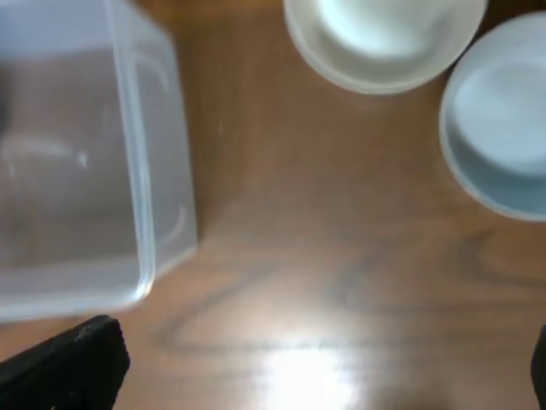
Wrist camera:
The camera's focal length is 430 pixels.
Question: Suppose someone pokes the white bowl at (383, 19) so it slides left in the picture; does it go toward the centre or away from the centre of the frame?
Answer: toward the centre

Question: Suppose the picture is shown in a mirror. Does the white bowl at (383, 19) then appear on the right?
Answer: no

